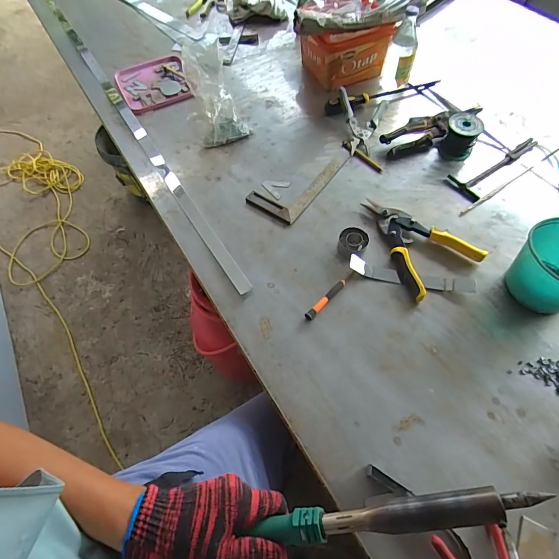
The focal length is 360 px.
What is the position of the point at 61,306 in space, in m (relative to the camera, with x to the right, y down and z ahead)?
(-0.900, 0.114, 1.490)

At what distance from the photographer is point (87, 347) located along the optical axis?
139.0 centimetres

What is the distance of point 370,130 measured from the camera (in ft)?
2.72

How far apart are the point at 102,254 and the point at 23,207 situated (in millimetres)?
501

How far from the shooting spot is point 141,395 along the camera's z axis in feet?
4.30

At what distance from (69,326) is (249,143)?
109.6cm

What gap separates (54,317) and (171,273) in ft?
1.63

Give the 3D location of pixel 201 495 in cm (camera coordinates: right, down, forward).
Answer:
(-7.1, 19.5, 32.5)

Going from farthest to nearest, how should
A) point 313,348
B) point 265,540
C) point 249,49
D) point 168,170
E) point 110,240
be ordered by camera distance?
point 110,240 → point 249,49 → point 168,170 → point 313,348 → point 265,540

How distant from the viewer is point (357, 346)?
1.912 ft

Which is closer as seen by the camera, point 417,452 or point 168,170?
point 417,452

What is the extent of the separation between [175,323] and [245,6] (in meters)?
1.10

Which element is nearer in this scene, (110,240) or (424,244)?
(424,244)

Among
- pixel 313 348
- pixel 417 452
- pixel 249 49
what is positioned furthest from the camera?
pixel 249 49

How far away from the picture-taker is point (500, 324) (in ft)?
1.97

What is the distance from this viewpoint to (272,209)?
0.73 meters

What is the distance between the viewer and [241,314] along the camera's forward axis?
0.62 metres

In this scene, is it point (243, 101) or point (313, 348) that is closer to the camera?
point (313, 348)

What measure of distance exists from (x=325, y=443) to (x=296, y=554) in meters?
0.79

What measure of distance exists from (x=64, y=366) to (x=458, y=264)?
1389 mm

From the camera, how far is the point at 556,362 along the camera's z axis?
1.841 feet

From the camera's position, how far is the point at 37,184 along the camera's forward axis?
1.79 m

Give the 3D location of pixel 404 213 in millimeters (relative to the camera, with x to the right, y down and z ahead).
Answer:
(242, -129, 699)
